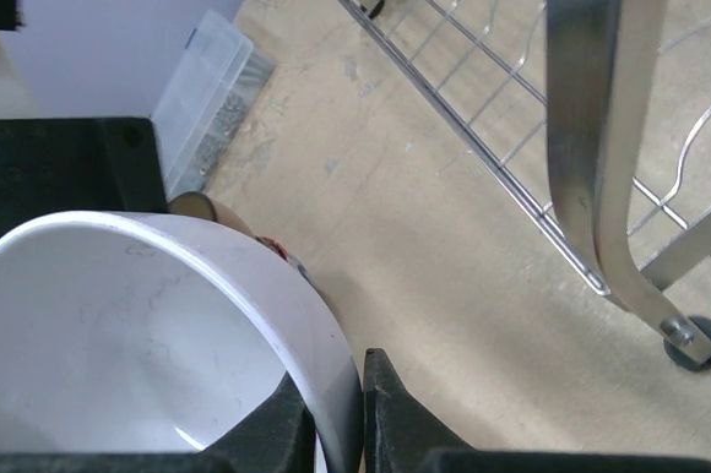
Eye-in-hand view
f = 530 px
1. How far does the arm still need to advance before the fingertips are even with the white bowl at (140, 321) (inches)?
0.5 in
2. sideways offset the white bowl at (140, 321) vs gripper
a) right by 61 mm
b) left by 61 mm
b
